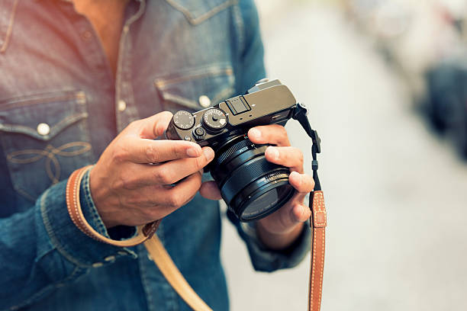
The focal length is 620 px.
**Question:** What is the real-world size of the camera top plate at its longest?
**Answer:** Roughly 13.6 centimetres.

**Question:** What is the real-world size of the camera lens at its longest?
**Answer:** Roughly 8.4 centimetres.

**Question:** Jaw opening for the camera lens?
**Answer:** About 5.9 centimetres across.

**Question:** Please work out how wide the camera is.
**Answer:** It measures about 14.8 centimetres.

**Question:** I need the actual distance from the camera lens at [249, 179] to the lens focus ring at [246, 175], not the on-screen one.
**Answer:** It's about 0.5 centimetres.

